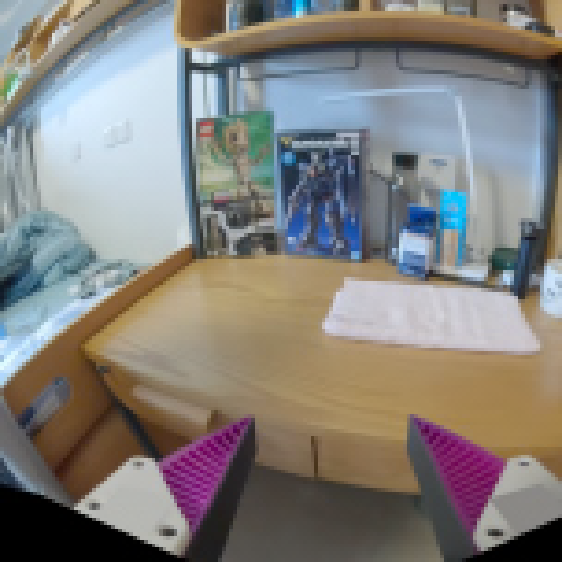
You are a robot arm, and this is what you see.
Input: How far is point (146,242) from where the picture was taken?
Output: 126.2 centimetres
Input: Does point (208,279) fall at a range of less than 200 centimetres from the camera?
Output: yes
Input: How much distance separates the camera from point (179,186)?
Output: 107.6 centimetres
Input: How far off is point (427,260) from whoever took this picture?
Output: 61.0 centimetres
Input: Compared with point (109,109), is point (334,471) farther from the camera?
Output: no
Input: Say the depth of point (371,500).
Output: 83.9 centimetres
